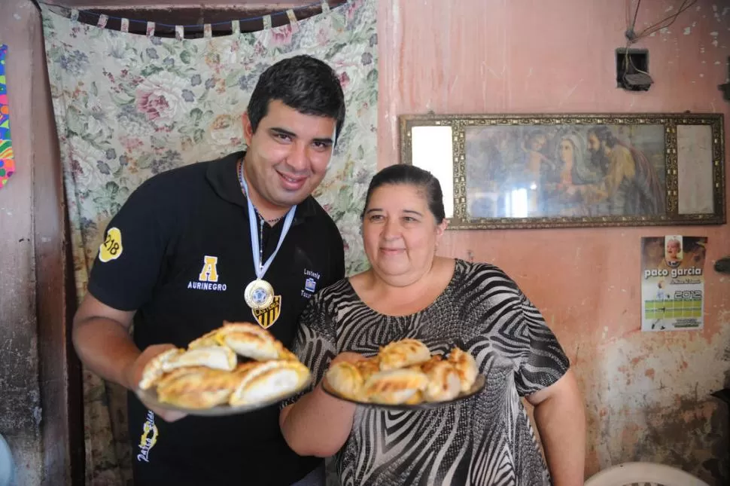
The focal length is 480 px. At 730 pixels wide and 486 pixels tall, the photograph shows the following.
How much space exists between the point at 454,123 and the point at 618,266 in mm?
1340

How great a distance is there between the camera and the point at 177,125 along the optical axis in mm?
2775

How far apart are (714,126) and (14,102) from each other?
13.5ft

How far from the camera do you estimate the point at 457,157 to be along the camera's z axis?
2.85 m

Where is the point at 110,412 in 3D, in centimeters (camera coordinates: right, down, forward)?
(-149, 99, 283)

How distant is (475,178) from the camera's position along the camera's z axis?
113 inches

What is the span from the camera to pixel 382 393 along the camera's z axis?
3.89ft

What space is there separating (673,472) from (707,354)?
32.2 inches

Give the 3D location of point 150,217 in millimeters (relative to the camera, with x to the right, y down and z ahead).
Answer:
(-760, -91, 1714)

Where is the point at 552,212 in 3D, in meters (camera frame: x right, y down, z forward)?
(1.12, -0.19, 2.91)

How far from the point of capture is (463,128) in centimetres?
286

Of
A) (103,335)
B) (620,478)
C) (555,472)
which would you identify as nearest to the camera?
(103,335)

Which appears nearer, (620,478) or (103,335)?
(103,335)

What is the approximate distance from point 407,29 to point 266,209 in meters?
1.63

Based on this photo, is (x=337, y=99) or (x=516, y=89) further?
(x=516, y=89)

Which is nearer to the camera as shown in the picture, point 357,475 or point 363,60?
point 357,475

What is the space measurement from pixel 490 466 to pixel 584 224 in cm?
183

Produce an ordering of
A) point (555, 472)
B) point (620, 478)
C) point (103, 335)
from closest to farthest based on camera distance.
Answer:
point (103, 335)
point (555, 472)
point (620, 478)

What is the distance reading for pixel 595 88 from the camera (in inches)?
117

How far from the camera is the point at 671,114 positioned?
2.96 m

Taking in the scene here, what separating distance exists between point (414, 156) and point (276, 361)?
1917 mm

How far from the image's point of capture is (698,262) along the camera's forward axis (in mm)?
3006

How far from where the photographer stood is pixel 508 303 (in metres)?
1.70
